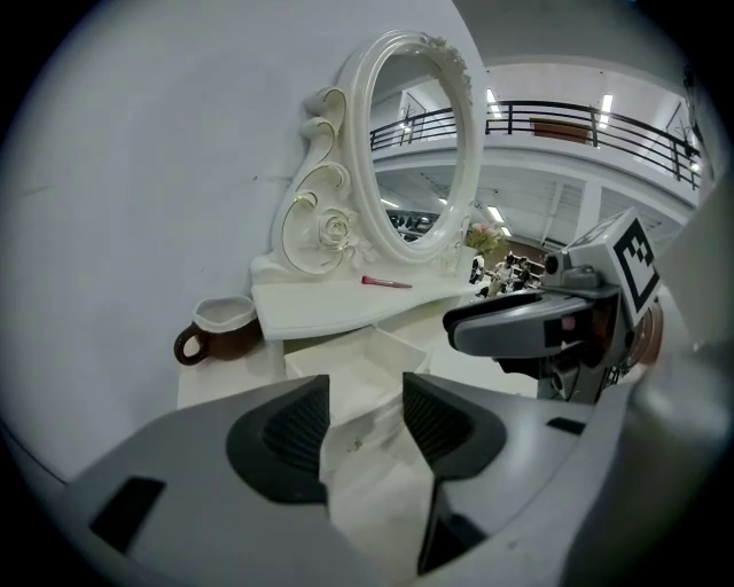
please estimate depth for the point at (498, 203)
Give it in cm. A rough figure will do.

326 centimetres from the camera.

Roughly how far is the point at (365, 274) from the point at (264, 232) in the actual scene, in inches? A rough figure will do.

About 8 inches.

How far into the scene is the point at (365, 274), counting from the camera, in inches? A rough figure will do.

That's 15 inches.

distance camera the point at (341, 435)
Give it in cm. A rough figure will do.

Roughly 10 centimetres from the viewpoint.

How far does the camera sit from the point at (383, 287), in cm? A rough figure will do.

It's 36 centimetres away.

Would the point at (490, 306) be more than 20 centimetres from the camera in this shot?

No

